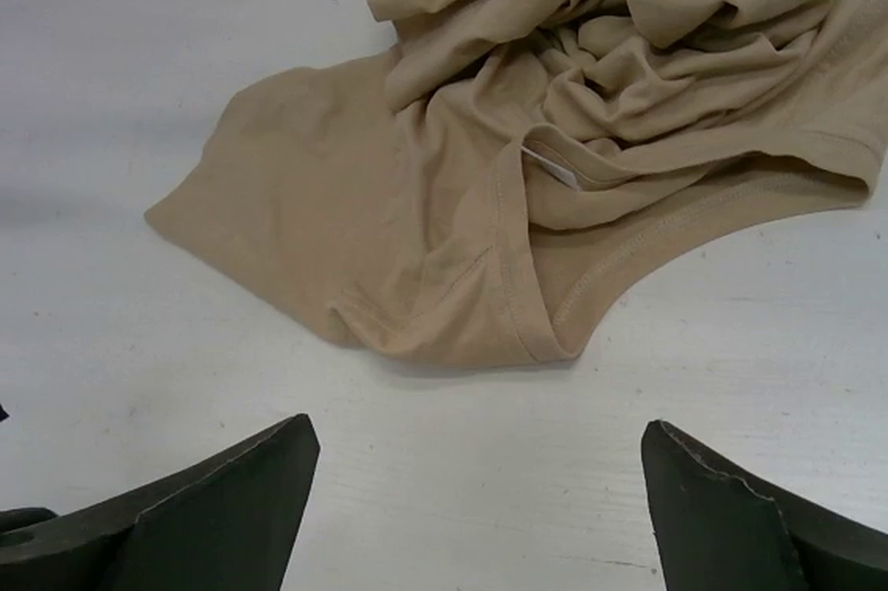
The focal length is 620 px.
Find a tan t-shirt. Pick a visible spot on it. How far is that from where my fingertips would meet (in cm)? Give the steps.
Where the fingertips would meet: pixel (477, 436), depth ≈ 14.9 cm
Tan t-shirt: pixel (616, 165), depth ≈ 29.7 cm
Ahead = object depth - fingertip depth = 29.7 - 14.9 = 14.8 cm
Right of the fingertips ≈ 6.1 cm
Down from the fingertips ≈ -11.4 cm
Total distance = √(ahead² + right² + down²) = √(14.8² + 6.1² + (-11.4)²) = 19.7 cm
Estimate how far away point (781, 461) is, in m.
0.27
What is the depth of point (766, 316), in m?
0.30
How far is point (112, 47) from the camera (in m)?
0.51
